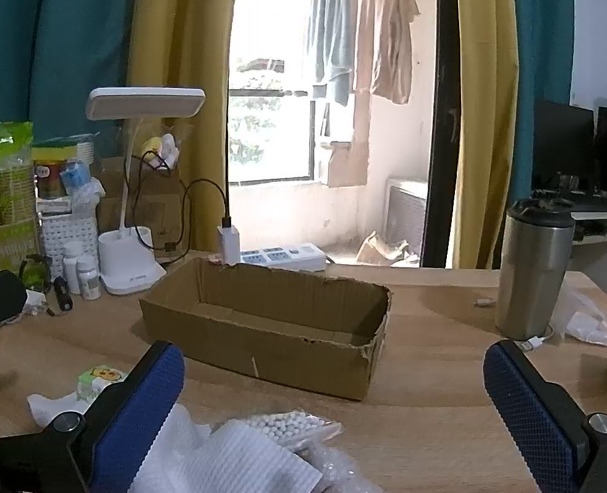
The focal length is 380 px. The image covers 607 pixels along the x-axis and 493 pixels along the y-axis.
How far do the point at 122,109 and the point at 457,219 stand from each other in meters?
0.937

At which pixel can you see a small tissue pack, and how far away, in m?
[97, 378], 0.299 m

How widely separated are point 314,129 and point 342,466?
99.04 inches

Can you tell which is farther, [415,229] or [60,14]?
[415,229]

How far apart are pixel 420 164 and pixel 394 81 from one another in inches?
44.69

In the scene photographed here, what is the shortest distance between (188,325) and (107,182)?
0.357m

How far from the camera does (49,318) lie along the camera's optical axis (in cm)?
44.7

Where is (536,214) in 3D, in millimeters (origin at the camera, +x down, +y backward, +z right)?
(-33, -364, 256)

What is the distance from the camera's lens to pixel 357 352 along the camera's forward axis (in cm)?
31.1

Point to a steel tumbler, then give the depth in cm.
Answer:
(533,273), 37.7 cm

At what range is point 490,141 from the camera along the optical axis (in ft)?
3.194

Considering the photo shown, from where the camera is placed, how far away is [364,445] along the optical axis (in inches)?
11.24

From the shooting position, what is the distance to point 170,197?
0.649 m

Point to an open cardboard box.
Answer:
(270, 322)

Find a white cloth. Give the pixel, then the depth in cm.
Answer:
[215, 490], 19.4 cm

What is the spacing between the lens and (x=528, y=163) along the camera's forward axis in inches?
40.97

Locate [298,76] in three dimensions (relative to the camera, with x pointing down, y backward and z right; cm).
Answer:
(-99.7, -209.0, -3.9)

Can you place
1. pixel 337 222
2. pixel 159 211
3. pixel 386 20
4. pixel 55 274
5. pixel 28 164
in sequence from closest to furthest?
pixel 28 164 → pixel 55 274 → pixel 159 211 → pixel 386 20 → pixel 337 222

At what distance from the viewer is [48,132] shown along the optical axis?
65.5 centimetres

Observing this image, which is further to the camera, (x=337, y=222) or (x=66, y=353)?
(x=337, y=222)

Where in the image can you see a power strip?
(283, 254)

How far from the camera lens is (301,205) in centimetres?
264.5
